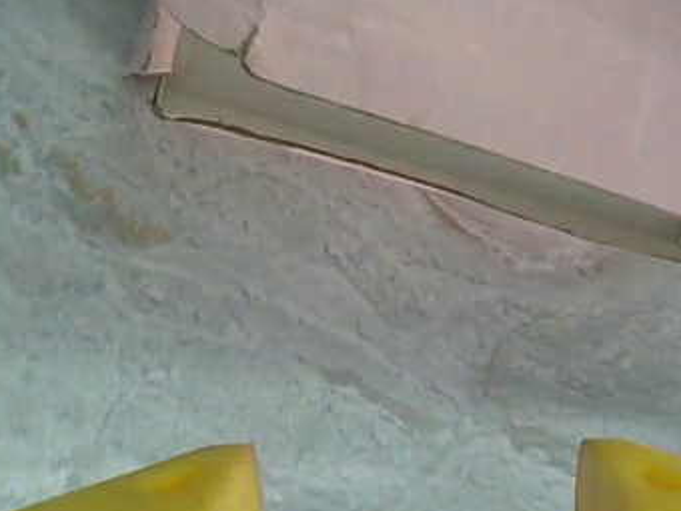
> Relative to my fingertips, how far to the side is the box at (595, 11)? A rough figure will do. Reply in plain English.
Something like 3 centimetres right.
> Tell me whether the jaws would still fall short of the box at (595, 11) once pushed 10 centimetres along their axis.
no
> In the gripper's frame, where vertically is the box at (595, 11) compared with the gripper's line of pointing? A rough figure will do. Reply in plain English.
Moving 4 centimetres up aligns it.
